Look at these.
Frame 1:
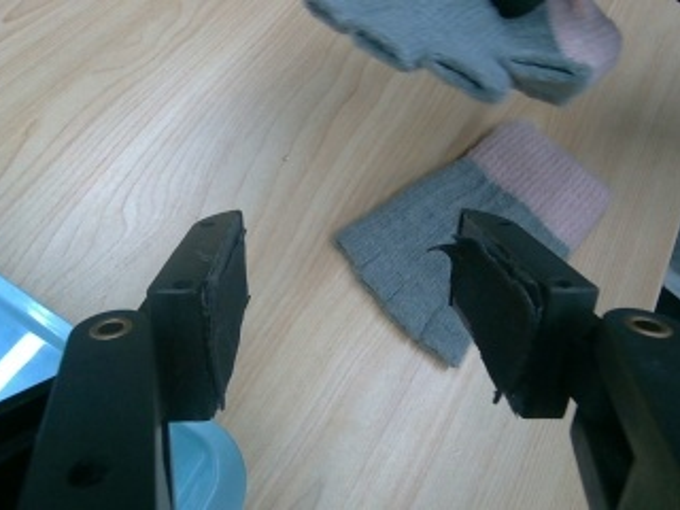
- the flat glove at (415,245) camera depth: 0.26 m.
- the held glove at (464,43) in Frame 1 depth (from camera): 0.17 m.
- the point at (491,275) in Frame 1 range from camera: 0.09 m.
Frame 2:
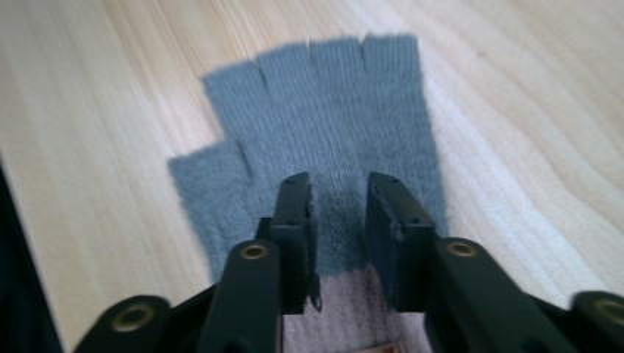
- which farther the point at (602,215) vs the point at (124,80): The point at (124,80).
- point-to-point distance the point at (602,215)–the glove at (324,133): 0.12 m.
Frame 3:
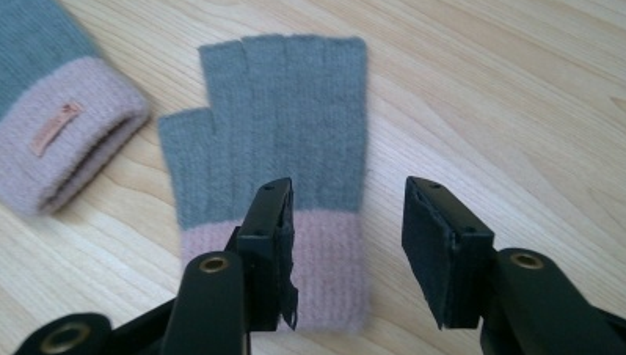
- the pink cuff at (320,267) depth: 0.16 m.
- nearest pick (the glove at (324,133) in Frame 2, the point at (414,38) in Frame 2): The glove at (324,133) in Frame 2.
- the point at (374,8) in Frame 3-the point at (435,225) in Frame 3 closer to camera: The point at (435,225) in Frame 3.
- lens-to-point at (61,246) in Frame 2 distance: 0.15 m.
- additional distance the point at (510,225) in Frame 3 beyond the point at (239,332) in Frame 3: 0.11 m.
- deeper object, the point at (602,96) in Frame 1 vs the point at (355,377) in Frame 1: The point at (602,96) in Frame 1.
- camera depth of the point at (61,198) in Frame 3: 0.17 m.
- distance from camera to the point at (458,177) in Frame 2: 0.14 m.
